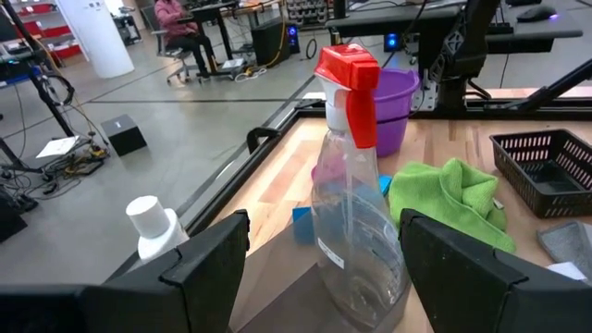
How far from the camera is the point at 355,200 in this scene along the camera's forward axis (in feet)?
0.77

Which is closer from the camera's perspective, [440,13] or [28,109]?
[440,13]

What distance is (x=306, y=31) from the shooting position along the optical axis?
541.0 centimetres

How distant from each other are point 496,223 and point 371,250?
23.0 centimetres

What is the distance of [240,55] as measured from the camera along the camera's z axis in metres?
4.56

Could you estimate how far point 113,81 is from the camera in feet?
16.64

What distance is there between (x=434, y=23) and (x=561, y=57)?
2363 mm

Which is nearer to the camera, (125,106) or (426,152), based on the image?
(426,152)

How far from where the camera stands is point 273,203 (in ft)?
1.67

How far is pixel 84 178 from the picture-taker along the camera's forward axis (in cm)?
257.6

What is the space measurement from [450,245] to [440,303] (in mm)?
18

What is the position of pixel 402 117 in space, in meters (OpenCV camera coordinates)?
(0.181, -0.091, 0.520)

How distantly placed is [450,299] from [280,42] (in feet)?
15.63

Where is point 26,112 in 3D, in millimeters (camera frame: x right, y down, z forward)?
(-3653, -766, 3976)

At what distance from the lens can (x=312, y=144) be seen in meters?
0.65

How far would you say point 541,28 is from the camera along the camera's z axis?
0.90 meters

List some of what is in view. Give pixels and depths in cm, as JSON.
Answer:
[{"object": "spray bottle", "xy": [356, 222], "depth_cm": 24.5}]

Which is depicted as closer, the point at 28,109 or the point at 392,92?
the point at 392,92
